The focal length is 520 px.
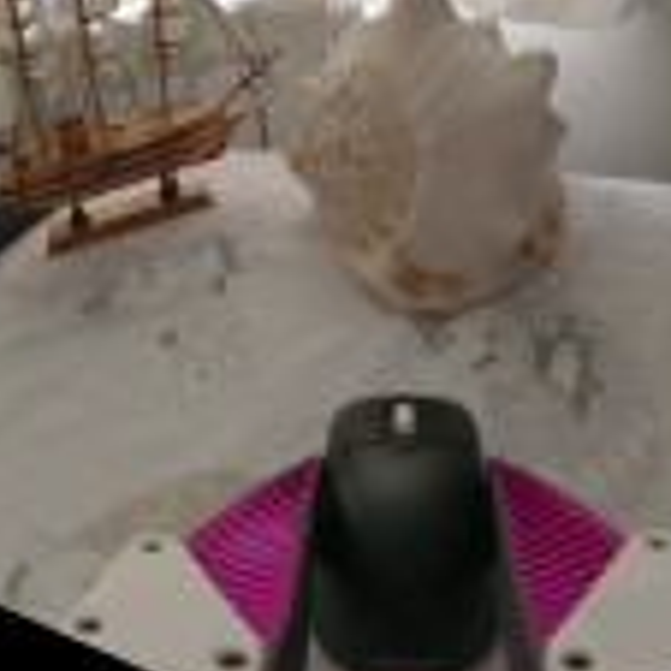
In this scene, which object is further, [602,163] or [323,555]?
[602,163]

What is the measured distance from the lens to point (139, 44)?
10.77 inches

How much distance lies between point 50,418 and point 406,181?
0.22m

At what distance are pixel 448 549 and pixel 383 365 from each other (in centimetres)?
13.6

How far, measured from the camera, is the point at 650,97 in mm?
520

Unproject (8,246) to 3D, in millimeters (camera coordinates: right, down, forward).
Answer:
(-258, -57, 340)

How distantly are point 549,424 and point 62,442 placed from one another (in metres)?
0.23

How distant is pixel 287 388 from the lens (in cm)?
24.8

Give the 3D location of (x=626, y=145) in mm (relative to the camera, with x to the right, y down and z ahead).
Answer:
(380, -245, 575)

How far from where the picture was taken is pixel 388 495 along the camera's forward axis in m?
0.13

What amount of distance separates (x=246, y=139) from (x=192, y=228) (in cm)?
27.3

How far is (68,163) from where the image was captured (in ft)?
0.96

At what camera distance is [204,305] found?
291mm

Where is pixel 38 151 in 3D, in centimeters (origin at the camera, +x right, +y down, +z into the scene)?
(-20.3, -11.1, 28.8)

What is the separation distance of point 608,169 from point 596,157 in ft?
0.09

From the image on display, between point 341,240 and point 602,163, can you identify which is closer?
point 341,240

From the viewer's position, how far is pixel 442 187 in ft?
0.81

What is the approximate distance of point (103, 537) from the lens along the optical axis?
192mm

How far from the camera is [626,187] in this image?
37.1 centimetres

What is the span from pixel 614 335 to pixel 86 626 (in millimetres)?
276

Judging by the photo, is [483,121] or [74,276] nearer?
[483,121]

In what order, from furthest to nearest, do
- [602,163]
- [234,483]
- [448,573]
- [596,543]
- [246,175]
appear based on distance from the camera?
[602,163]
[246,175]
[234,483]
[448,573]
[596,543]

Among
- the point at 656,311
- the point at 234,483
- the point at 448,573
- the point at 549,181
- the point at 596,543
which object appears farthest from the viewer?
the point at 549,181
